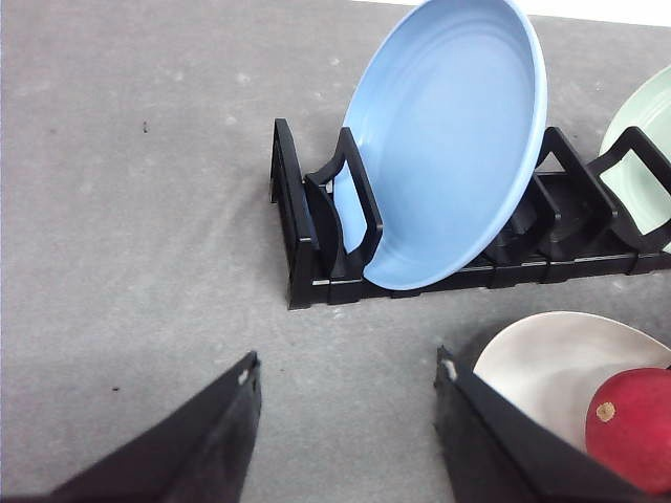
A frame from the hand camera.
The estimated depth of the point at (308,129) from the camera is 472 mm.
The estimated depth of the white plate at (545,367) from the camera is 343 mm.
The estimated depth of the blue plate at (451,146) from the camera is 325 mm.
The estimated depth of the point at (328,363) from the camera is 326 mm.
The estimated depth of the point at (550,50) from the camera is 663 mm.
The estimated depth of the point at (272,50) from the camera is 547 mm.
